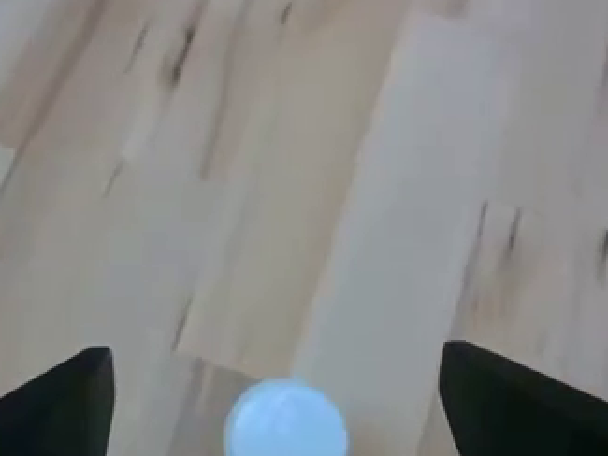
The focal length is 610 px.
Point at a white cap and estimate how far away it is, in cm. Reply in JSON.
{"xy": [283, 430], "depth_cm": 12.8}
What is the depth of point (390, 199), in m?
0.205
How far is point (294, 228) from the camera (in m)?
0.209
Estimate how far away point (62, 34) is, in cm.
26.4
